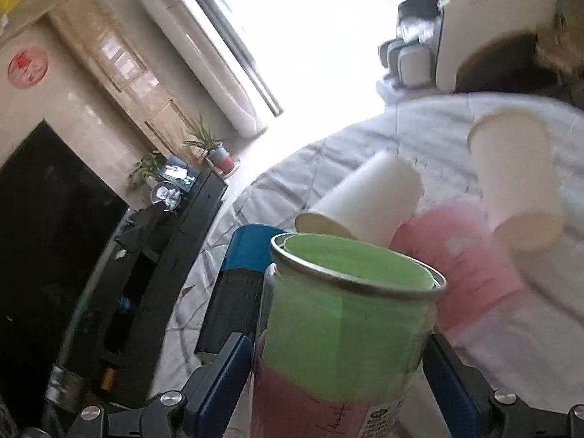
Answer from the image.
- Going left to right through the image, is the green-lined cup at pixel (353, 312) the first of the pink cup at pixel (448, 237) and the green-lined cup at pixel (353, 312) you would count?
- Yes.
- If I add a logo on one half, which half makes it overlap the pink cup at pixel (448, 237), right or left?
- Right.
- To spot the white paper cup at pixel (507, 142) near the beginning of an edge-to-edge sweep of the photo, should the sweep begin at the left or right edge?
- Right.
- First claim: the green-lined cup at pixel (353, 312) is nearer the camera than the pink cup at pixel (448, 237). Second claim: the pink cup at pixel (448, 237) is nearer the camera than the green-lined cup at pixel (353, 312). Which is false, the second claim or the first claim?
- The second claim.
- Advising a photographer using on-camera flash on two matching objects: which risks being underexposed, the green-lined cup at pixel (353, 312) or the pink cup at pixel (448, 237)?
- The pink cup.
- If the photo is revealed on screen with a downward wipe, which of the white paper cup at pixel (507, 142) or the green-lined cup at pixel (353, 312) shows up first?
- The white paper cup.
